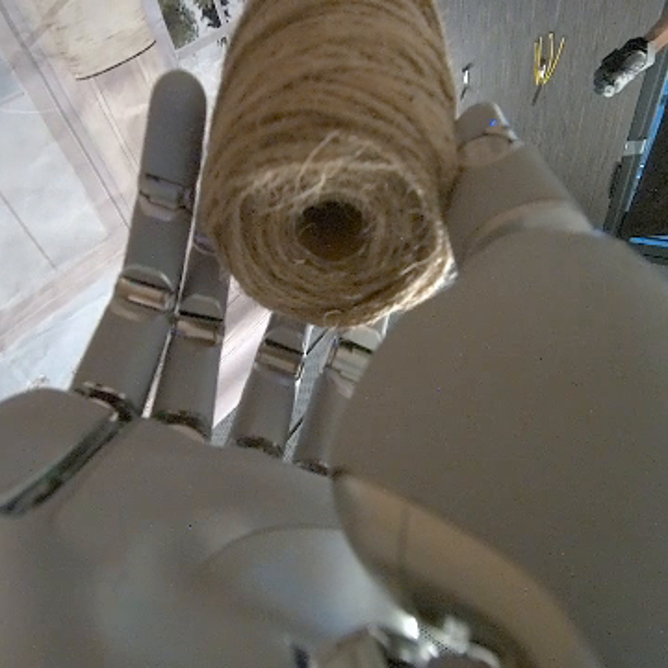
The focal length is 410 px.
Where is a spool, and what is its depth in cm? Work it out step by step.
Pixel: (327, 151)
Opposite edges: (206, 163), (455, 163)
Apparent size = 455 - 206 = 249 px
Physical size: about 5.4 cm
Depth = focal length * physical size / apparent size = 410 * 5.4 / 249 = 8.9 cm
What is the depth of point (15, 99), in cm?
42.1
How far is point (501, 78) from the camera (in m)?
1.705
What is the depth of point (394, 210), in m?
0.089
